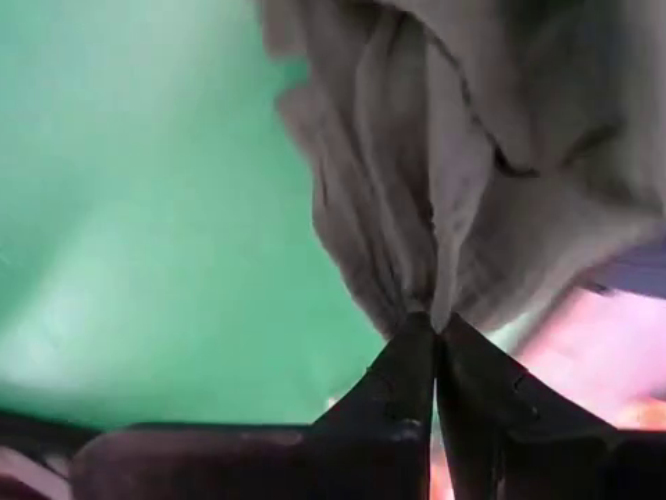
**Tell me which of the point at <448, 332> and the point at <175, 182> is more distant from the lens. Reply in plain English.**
The more distant is the point at <175, 182>.

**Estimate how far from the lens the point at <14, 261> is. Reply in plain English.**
The camera is 0.239 metres from the point at <14, 261>.

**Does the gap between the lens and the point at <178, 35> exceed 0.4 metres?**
No.

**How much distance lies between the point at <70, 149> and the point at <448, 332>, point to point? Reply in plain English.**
Looks like 0.201 metres.

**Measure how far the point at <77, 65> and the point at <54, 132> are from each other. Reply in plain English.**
Close to 0.032 metres.

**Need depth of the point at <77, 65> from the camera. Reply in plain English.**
0.202 metres or so.

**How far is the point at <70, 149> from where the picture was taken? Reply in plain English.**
Close to 0.217 metres.

